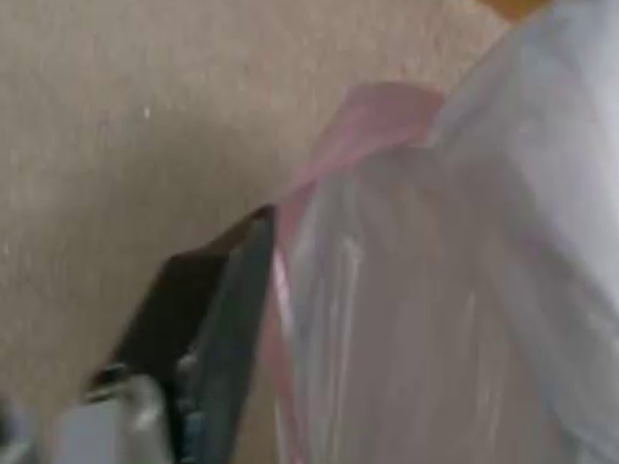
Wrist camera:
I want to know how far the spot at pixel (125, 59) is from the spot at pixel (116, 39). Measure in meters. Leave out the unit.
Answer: 0.011
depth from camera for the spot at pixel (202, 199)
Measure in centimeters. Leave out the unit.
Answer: 36.0
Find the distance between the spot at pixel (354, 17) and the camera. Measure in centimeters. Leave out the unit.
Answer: 43.2
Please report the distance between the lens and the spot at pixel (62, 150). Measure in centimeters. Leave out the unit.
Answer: 34.4
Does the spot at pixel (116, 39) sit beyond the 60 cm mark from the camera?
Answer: no
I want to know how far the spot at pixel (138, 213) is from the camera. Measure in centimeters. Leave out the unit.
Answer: 34.6
